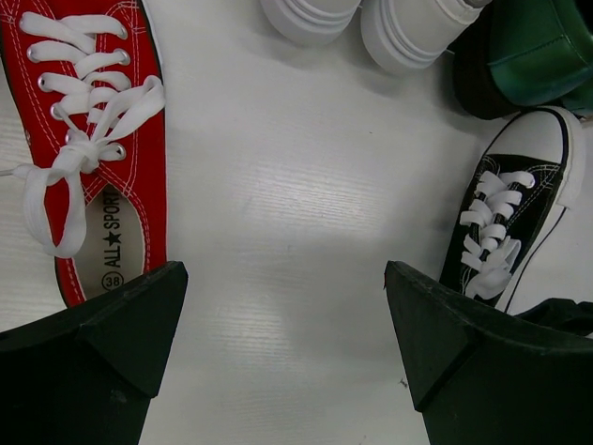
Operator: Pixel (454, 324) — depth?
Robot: Around 8.5 cm.
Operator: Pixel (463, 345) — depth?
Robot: Around 8.1 cm.
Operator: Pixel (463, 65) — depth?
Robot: Around 31.8 cm.
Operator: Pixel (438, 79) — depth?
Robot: Around 35.9 cm.
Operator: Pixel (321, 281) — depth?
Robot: Around 32.0 cm.
